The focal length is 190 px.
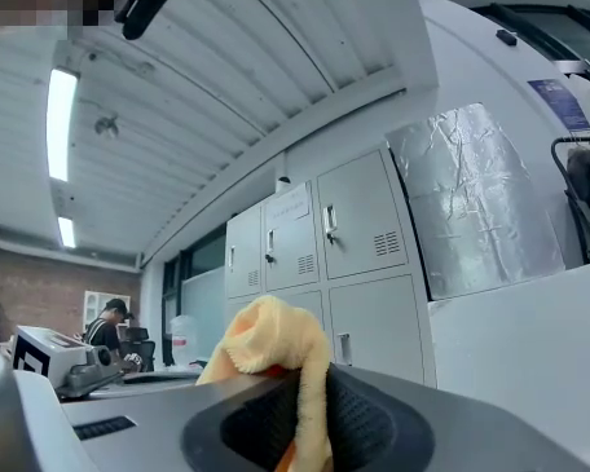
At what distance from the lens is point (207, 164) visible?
6.890 feet

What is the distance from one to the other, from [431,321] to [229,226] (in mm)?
1054

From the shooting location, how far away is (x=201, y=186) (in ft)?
7.95

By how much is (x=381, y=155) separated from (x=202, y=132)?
1732 mm

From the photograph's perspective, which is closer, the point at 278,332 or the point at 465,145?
the point at 278,332

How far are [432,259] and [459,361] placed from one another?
11.76 inches

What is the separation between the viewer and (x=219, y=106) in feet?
4.94

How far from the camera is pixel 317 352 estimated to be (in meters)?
0.09

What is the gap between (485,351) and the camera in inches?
11.46

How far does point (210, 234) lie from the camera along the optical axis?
2.93m

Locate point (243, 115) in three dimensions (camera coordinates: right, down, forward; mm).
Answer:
(-454, -1065, 1616)

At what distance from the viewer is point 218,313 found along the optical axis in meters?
2.32

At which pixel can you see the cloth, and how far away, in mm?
(273, 345), 81 mm

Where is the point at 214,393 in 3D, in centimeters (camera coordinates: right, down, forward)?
(-3.3, 6.0, 6.0)

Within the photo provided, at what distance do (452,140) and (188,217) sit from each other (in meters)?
2.91

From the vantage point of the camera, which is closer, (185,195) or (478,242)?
(478,242)

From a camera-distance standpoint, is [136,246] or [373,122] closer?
[373,122]

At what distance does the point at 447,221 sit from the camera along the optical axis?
20.27 inches
